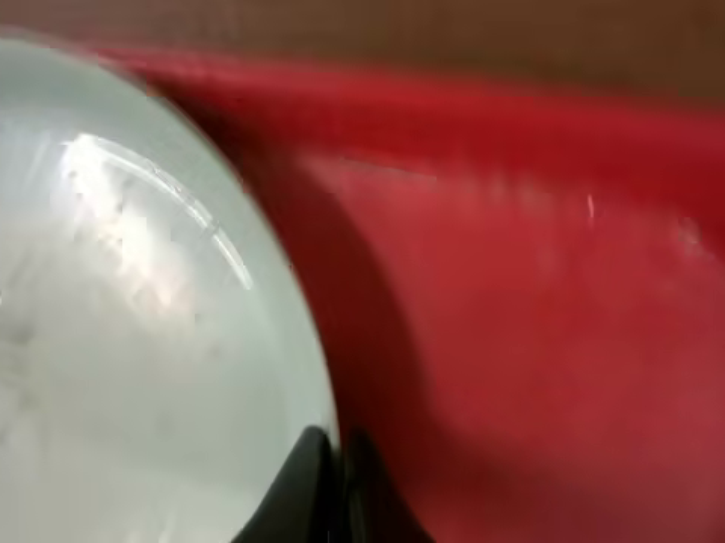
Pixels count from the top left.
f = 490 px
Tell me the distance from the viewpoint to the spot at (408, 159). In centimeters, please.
10.7 centimeters.

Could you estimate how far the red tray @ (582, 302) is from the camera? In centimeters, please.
10.0 centimeters.

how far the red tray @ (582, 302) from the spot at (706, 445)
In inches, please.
1.4 inches.

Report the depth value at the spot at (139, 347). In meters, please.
0.114 meters.

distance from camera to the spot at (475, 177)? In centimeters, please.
10.3 centimeters.

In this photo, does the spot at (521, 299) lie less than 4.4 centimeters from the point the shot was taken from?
No.

